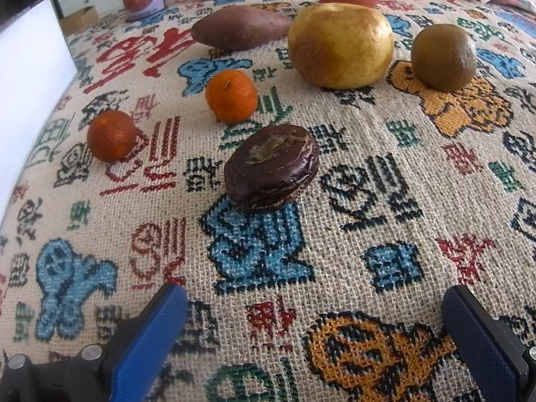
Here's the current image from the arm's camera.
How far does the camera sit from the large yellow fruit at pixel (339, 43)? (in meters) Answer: The range from the camera to the large yellow fruit at pixel (339, 43) is 0.153 meters.
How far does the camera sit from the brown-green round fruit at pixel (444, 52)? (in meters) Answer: The range from the camera to the brown-green round fruit at pixel (444, 52) is 0.167 meters.
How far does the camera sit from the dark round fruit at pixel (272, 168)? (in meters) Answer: The range from the camera to the dark round fruit at pixel (272, 168) is 0.117 meters.
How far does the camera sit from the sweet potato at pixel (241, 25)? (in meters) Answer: The range from the camera to the sweet potato at pixel (241, 25) is 0.205 meters.
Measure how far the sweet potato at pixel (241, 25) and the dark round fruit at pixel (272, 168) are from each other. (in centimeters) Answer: The real-world distance between the sweet potato at pixel (241, 25) and the dark round fruit at pixel (272, 168) is approximately 15.4 centimeters.
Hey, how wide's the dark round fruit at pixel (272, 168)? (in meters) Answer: The physical width of the dark round fruit at pixel (272, 168) comes out to 0.041 meters.
